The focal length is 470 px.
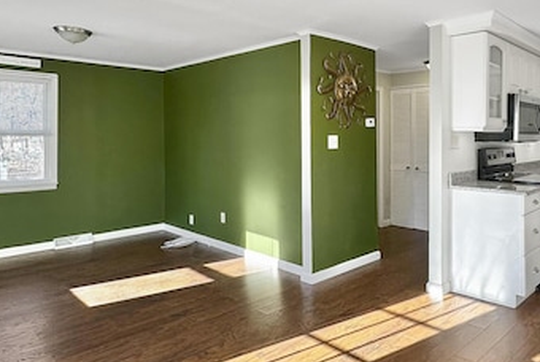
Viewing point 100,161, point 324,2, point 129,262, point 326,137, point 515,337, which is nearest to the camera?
point 515,337

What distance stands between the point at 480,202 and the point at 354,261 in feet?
5.29

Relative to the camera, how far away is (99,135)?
261 inches

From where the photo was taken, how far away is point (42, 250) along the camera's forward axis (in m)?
6.28

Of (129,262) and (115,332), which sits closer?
(115,332)

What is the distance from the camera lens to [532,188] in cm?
357

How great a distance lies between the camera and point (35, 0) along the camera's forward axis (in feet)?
12.5

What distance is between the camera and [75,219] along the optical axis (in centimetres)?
651

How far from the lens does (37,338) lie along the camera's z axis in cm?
360

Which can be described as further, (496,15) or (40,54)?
(40,54)

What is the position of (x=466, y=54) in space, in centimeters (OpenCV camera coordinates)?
(164, -106, 369)

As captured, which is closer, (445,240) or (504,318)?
(504,318)

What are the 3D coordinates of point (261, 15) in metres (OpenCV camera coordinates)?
(-0.04, -1.35, 3.91)

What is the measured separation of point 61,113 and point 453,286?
199 inches

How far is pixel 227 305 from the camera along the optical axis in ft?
13.1

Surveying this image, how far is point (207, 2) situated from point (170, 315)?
240 centimetres

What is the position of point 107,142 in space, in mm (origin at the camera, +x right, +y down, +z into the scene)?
(-2044, -508, 6692)

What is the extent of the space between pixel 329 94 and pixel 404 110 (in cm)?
253

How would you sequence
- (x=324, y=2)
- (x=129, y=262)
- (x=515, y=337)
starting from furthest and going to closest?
(x=129, y=262) > (x=324, y=2) > (x=515, y=337)

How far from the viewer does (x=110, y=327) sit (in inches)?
146

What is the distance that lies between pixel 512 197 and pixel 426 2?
164 cm

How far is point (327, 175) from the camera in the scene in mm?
4588

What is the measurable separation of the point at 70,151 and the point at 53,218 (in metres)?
0.84
